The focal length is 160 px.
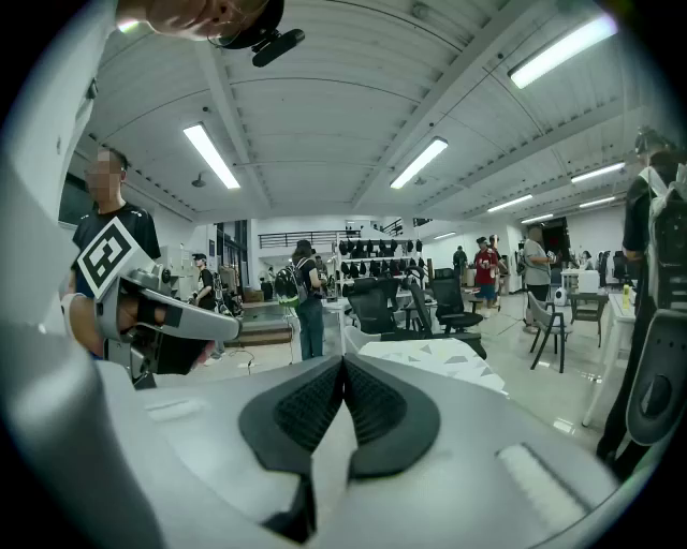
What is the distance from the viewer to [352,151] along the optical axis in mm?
2007

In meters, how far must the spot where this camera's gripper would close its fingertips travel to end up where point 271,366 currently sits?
2.414

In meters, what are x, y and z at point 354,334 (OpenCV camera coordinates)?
(0.089, 0.445, 1.176)

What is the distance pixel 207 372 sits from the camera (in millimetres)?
1605

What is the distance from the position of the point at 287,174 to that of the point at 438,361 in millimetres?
3027

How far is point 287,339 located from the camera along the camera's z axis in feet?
9.148

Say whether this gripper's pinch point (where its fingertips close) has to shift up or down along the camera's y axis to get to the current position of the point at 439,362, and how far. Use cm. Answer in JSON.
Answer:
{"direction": "down", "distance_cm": 34.0}

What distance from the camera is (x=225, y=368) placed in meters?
1.778

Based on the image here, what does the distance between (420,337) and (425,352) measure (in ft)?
2.244

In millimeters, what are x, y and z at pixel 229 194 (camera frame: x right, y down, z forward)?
(-2222, -1572, 2606)

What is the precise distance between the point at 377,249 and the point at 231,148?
123.41 inches

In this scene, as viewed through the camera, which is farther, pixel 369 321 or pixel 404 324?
pixel 404 324

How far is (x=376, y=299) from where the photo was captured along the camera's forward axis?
2.079m

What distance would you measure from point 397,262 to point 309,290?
2.309 m

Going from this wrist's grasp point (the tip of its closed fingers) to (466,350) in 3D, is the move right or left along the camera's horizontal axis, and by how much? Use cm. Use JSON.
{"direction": "right", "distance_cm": 61.7}

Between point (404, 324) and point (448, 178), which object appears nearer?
point (404, 324)

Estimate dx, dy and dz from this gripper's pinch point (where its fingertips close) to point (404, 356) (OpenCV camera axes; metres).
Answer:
(0.310, 0.353, 0.622)

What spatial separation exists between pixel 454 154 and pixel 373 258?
238.3 centimetres

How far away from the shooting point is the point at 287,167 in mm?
2203

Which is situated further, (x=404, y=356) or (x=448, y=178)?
(x=448, y=178)

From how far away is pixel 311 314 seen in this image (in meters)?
1.848

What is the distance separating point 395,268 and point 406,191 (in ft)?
5.815

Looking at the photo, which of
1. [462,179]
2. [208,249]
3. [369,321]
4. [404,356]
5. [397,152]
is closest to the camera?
[404,356]

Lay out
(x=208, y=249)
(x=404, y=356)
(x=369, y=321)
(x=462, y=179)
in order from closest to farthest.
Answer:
(x=404, y=356)
(x=369, y=321)
(x=462, y=179)
(x=208, y=249)

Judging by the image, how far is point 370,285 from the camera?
6.969 ft

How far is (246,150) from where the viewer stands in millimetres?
1512

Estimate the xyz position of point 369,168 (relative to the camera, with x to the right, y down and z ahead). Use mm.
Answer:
(454, -1796, 2445)
